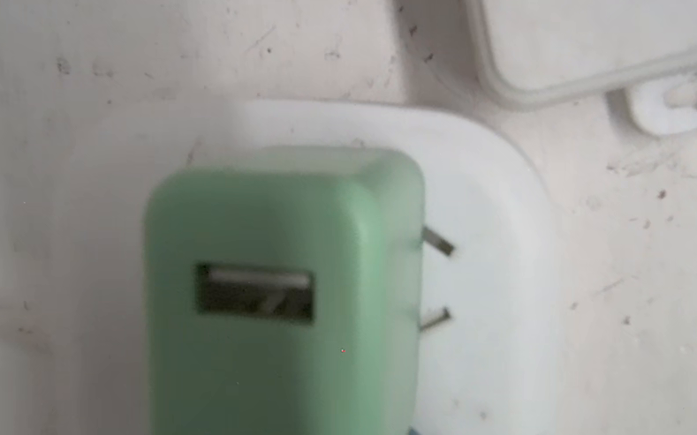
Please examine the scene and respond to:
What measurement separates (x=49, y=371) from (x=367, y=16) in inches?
4.69

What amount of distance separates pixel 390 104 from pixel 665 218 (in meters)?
0.060

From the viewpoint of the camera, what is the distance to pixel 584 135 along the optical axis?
121 millimetres

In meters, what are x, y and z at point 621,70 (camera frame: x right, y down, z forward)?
(0.042, -0.022, 0.092)

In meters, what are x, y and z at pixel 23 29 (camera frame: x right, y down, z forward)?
(-0.079, -0.043, 0.145)

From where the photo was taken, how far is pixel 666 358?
0.124m

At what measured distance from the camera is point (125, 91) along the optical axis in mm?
141

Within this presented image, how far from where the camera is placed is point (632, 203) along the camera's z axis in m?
0.121

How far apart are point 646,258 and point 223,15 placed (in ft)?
0.338

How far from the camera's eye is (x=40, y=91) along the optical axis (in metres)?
0.146

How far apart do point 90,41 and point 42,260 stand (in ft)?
0.177

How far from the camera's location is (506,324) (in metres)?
0.122

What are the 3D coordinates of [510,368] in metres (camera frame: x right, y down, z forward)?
(0.033, 0.029, 0.124)

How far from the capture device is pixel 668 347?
0.406 feet

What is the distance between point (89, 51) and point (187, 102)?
2.8 cm

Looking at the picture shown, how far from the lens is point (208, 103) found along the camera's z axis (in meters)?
0.134

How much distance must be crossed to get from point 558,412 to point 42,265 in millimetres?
130

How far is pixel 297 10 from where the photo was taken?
0.130 m
